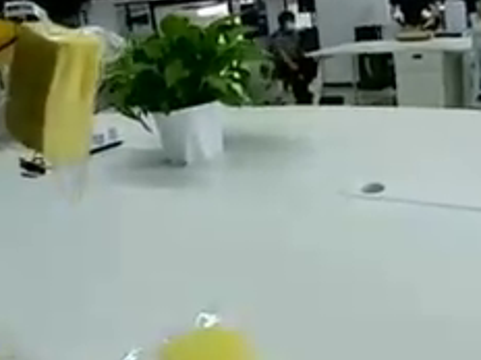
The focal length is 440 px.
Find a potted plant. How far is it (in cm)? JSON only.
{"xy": [175, 75], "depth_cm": 79.8}
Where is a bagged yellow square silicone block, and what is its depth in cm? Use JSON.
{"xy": [57, 61], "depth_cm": 25.2}
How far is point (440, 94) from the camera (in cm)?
309.4
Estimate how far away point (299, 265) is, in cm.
51.9
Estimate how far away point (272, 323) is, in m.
0.416
